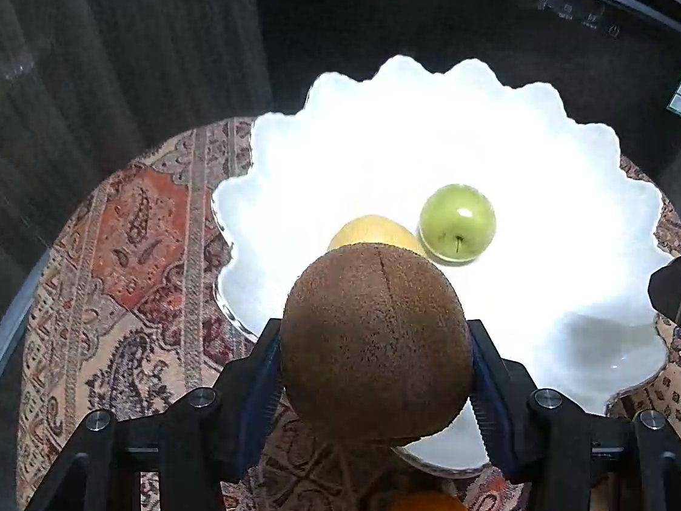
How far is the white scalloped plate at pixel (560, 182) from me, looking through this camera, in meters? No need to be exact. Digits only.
0.26
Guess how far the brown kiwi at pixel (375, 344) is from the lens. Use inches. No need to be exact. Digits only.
3
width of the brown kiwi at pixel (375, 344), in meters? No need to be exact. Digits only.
0.05
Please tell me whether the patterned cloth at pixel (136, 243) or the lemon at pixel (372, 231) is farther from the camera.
patterned cloth
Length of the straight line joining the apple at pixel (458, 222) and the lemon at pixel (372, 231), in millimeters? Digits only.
56
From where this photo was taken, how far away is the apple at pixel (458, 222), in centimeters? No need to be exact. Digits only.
22
